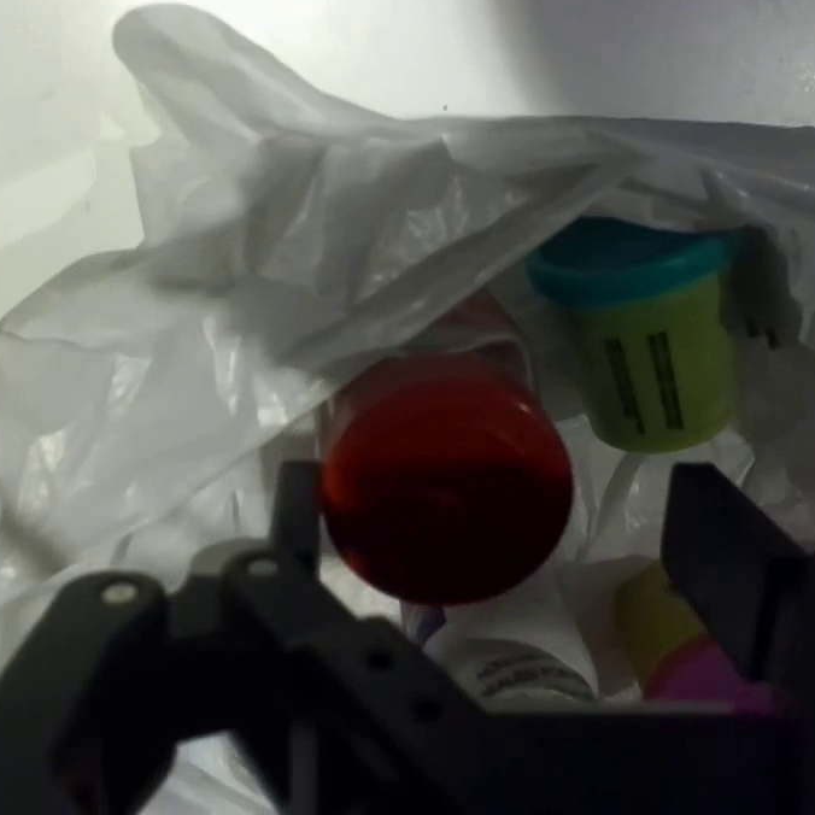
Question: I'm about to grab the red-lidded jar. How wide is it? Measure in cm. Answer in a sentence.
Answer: That'd be about 4.2 centimetres.

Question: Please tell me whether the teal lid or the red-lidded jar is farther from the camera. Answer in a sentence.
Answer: The teal lid is further away.

